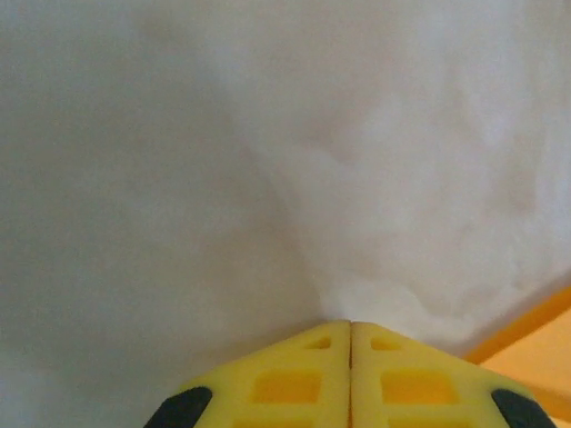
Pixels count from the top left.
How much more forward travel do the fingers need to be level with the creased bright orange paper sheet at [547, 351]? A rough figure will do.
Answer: Looks like 3 centimeters.
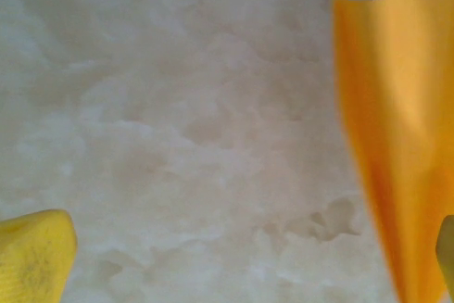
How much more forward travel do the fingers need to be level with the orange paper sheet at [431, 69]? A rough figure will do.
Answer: Looks like 11 centimeters.
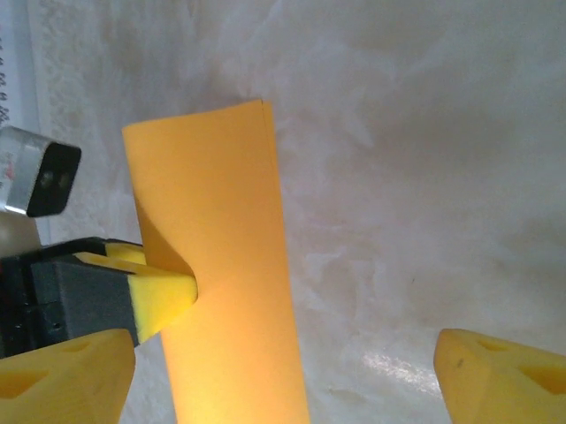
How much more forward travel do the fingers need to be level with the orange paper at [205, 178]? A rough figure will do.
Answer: Looks like 11 centimeters.
